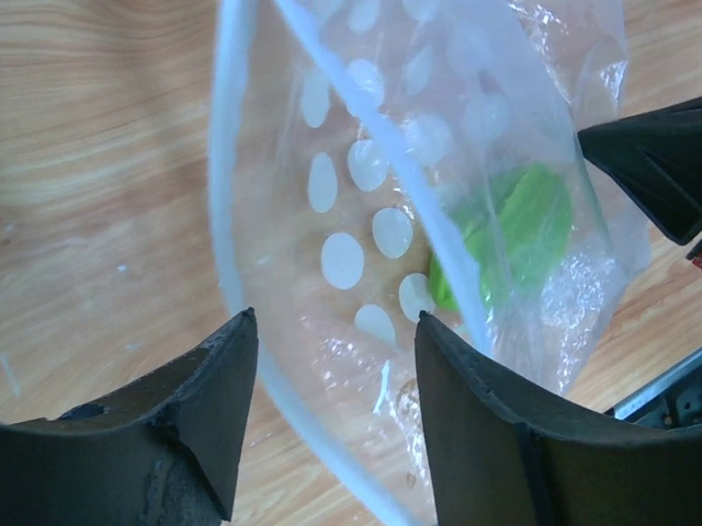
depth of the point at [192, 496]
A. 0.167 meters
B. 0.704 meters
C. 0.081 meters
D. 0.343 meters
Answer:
C. 0.081 meters
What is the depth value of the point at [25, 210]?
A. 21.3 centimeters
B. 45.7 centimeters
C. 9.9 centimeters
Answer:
A. 21.3 centimeters
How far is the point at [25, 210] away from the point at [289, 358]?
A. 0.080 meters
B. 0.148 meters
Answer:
B. 0.148 meters
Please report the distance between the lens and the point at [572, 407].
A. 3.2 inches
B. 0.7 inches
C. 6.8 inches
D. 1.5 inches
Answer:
A. 3.2 inches
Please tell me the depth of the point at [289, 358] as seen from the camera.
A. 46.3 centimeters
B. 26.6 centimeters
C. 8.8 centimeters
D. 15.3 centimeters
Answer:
B. 26.6 centimeters
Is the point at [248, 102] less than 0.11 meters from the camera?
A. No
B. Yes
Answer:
A. No
